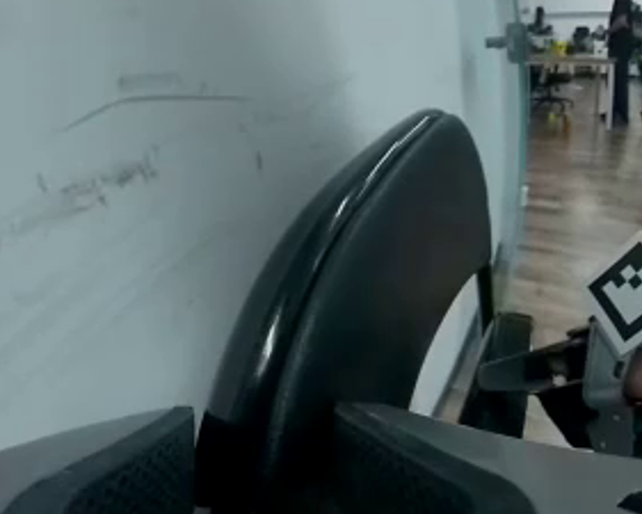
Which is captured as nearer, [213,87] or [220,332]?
[213,87]

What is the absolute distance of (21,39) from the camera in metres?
0.093

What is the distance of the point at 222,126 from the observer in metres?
0.193

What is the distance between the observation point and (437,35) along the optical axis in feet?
1.660

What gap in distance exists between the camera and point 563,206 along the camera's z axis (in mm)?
2030

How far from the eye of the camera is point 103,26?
121 mm

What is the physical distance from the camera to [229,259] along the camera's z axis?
0.217 meters

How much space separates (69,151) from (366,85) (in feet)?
0.950

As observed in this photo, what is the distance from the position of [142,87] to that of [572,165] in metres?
3.273

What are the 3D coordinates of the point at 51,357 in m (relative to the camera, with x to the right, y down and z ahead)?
(-0.124, 0.050, 0.130)

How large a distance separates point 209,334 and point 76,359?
86mm

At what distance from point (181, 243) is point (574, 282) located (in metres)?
1.780

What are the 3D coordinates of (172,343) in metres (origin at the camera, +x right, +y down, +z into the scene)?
(-0.086, 0.053, 0.189)

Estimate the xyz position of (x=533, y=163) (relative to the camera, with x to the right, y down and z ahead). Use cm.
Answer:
(180.1, -75.8, 270.4)

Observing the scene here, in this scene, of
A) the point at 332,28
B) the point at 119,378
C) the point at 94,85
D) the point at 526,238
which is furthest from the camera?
the point at 526,238

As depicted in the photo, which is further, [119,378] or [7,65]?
[119,378]

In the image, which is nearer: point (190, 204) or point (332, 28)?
point (190, 204)

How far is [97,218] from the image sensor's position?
14.0 cm

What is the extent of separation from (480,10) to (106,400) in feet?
3.742

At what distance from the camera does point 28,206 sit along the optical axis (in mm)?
112

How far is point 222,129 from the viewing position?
19.3cm

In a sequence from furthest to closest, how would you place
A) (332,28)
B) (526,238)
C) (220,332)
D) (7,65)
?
(526,238) > (332,28) > (220,332) > (7,65)

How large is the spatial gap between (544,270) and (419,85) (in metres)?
1.478
